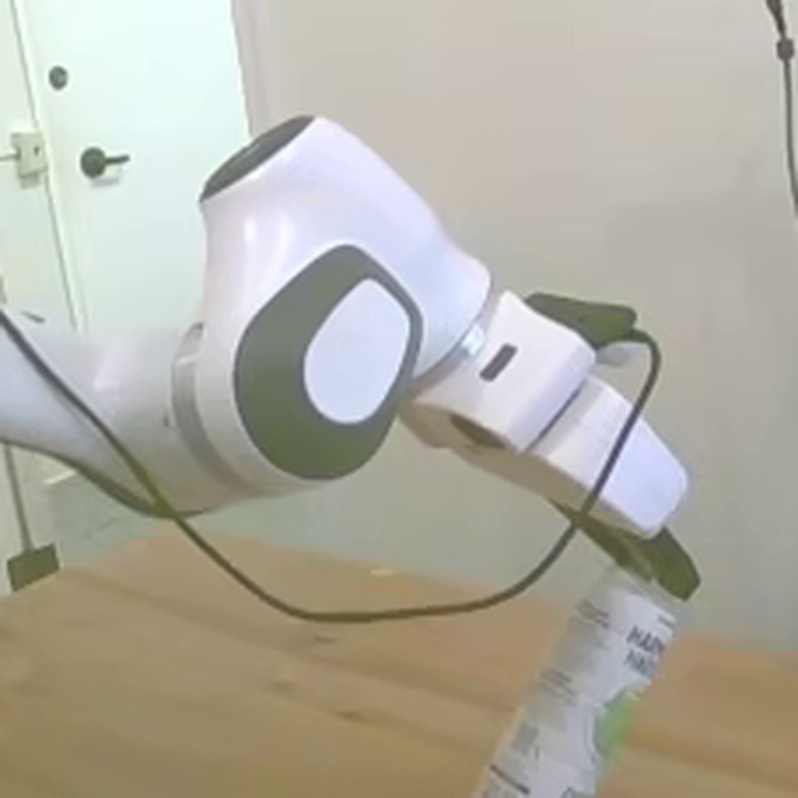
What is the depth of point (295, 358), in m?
0.584
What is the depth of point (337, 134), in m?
0.651
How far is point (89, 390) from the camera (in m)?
0.661
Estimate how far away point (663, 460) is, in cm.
65.6
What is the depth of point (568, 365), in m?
0.644
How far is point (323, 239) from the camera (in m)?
0.627
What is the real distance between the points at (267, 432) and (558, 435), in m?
0.145
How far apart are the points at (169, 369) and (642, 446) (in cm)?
22.4
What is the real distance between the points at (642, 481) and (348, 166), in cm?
20.3
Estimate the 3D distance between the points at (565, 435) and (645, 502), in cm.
5.1
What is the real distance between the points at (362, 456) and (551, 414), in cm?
9.6
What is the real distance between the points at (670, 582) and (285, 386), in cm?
29.2
